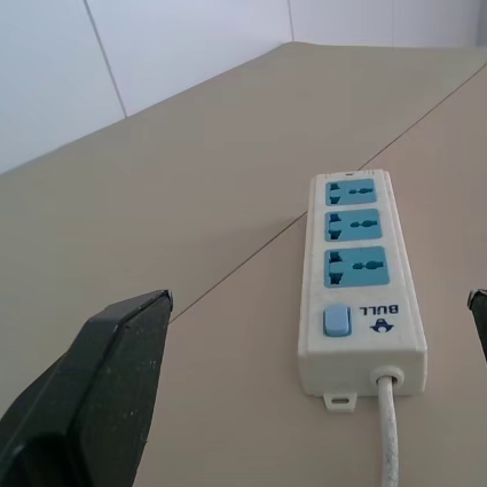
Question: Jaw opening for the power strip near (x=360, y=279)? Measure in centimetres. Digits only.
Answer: 5.3

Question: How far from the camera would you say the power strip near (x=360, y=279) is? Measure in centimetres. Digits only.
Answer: 22.6

